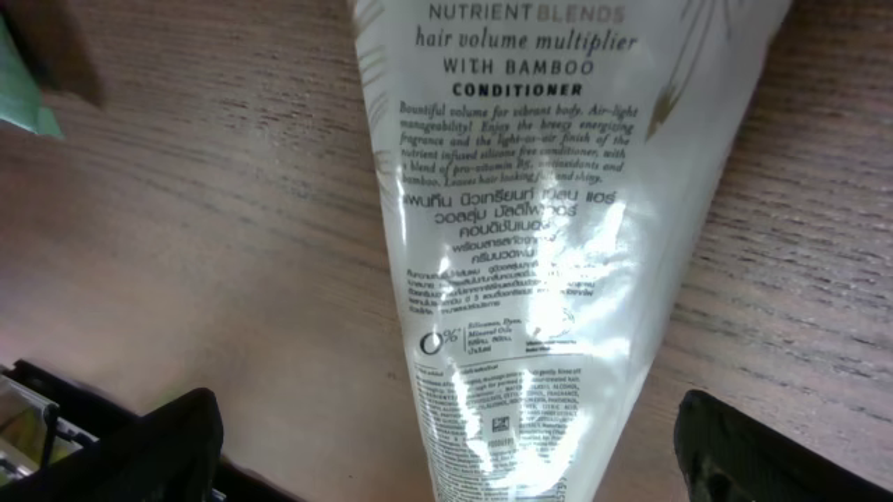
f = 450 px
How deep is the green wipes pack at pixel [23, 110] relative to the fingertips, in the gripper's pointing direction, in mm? 81 millimeters
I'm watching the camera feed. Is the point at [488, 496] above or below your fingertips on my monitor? below
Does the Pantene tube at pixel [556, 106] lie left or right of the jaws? right
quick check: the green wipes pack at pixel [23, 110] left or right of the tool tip left
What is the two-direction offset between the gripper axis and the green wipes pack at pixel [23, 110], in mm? 139 millimeters to the left; 51 millimeters up
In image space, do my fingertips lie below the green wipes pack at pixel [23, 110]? yes
